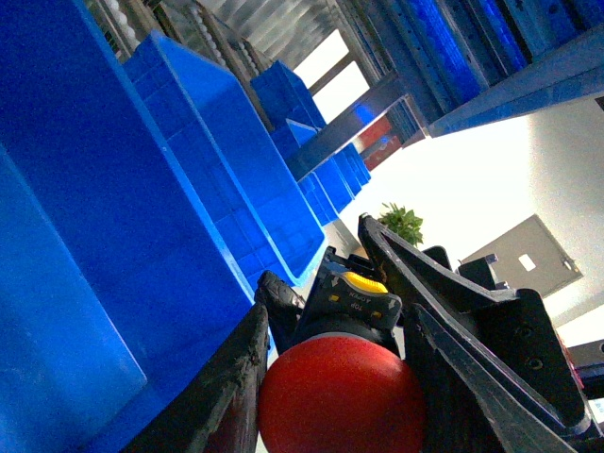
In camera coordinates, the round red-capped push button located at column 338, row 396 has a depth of 7.9 cm.
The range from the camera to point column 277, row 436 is 7.9 cm.
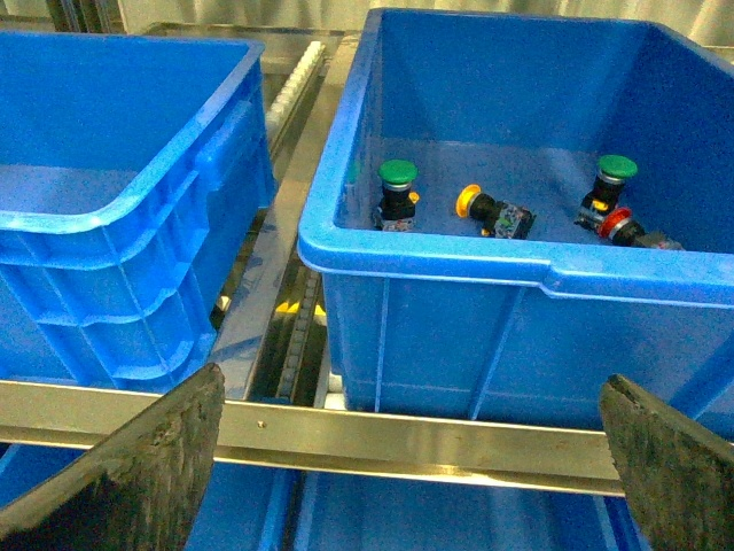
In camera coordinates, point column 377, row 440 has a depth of 31.2 cm.
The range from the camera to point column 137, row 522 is 7.0 cm.
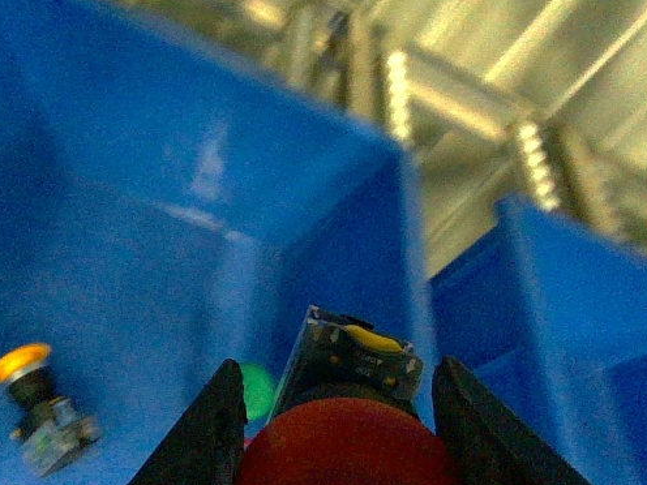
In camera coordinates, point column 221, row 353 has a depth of 42.1 cm.
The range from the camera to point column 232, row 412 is 8.0 cm.
